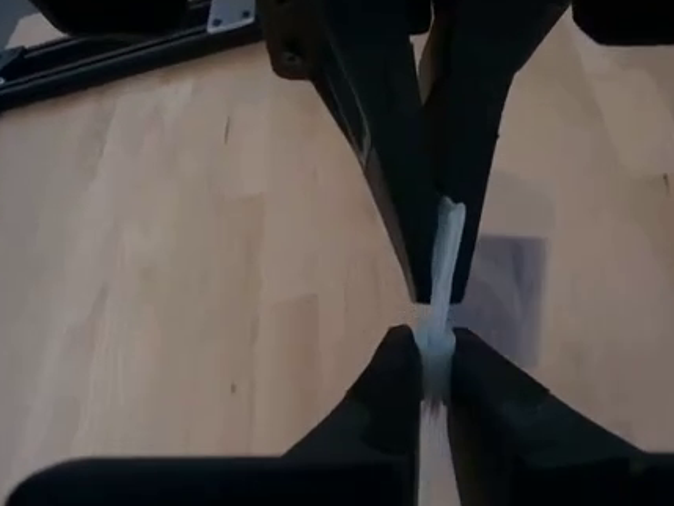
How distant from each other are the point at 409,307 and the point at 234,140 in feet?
0.72

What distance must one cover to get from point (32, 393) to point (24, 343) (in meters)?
0.04

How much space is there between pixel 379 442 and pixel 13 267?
469 mm

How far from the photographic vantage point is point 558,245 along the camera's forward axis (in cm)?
30.6

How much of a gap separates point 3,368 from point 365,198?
0.29m

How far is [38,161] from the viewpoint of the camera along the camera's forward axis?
50.3 cm

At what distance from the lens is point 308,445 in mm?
61

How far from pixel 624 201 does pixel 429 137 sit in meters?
0.26

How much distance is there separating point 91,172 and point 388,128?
437 millimetres

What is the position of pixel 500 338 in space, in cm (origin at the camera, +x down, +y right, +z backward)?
(5.0, 9.6, -29.0)

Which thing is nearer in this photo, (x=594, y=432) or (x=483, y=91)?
(x=594, y=432)

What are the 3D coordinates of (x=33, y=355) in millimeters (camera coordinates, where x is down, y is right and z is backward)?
(76, -221, -391)

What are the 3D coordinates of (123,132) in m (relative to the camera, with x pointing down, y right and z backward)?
(-0.110, -0.195, -0.487)

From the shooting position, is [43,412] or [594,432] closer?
[594,432]

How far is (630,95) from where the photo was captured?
13.46 inches

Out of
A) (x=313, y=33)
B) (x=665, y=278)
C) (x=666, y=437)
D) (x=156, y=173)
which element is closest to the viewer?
(x=313, y=33)

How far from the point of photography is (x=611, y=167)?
320 mm

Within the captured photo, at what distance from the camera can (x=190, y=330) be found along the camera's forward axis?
0.36m

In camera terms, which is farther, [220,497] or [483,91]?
[483,91]

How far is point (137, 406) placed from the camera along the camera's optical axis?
344 millimetres

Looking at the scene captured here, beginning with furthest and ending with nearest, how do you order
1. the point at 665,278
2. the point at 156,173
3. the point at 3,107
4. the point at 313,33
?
the point at 3,107, the point at 156,173, the point at 665,278, the point at 313,33

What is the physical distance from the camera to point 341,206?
0.37 m

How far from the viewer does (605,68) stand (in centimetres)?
35.9
